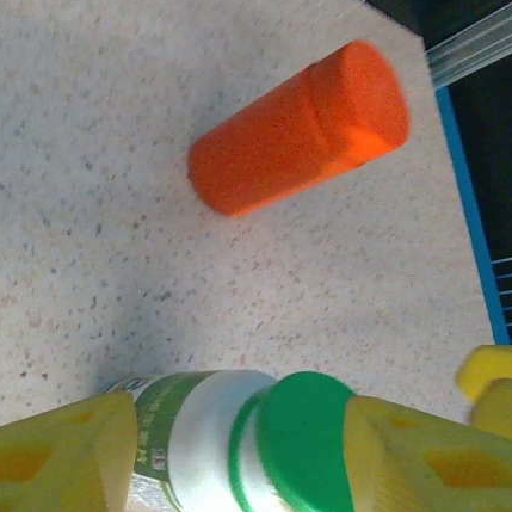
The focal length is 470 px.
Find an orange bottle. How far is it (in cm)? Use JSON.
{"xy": [337, 115], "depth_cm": 19.2}
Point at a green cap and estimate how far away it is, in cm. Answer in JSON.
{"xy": [300, 419], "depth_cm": 12.7}
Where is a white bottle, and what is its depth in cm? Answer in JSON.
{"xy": [241, 449], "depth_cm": 12.7}
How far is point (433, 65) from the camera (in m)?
0.560
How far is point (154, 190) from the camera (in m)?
0.246
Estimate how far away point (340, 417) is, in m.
0.132
